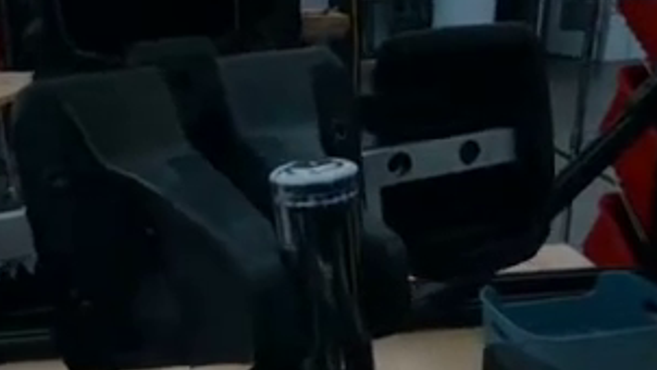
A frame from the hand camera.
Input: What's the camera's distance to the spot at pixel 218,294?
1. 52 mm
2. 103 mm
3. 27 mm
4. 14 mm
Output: 2
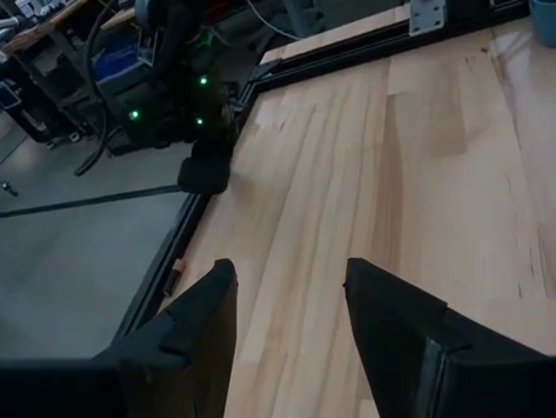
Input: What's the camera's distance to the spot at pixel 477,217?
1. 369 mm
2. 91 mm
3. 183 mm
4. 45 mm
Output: 1
